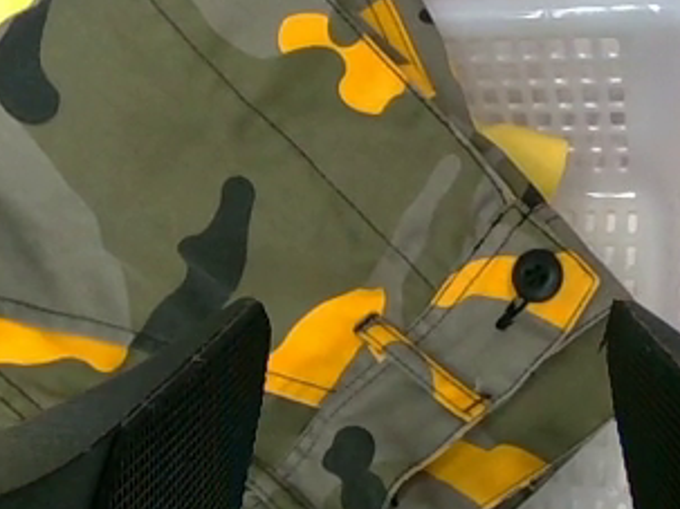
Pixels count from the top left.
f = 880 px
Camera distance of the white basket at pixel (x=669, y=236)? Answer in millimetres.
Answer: 361 mm
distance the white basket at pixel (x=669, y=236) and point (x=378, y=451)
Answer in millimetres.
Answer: 161 mm
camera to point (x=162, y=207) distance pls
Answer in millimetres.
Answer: 329 mm
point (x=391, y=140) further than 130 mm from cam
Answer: yes
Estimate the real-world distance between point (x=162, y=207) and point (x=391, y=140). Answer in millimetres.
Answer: 88 mm
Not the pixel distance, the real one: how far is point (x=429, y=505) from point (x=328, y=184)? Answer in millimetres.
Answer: 115 mm
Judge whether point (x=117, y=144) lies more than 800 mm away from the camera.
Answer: no
